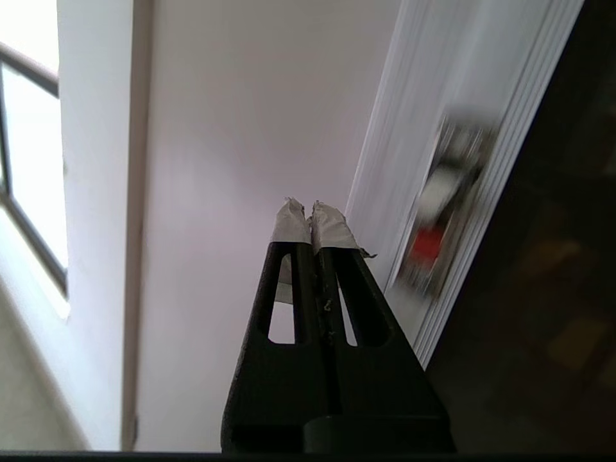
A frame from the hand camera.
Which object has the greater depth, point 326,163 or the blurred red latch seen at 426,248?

point 326,163

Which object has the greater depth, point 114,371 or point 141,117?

point 114,371

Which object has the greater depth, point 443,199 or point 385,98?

point 385,98

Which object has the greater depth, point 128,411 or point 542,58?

point 128,411

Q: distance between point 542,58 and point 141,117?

roughly 837 millimeters

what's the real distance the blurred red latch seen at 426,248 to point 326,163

roughly 343 millimeters

